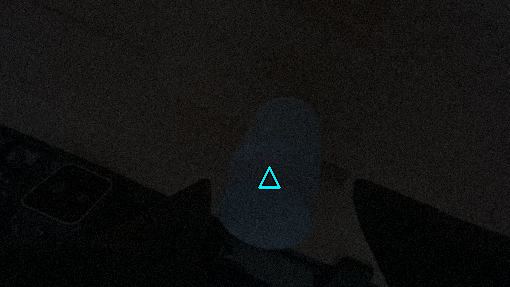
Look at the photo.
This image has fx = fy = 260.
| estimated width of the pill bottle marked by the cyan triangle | 0.037 metres |
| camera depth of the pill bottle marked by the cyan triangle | 0.090 metres |
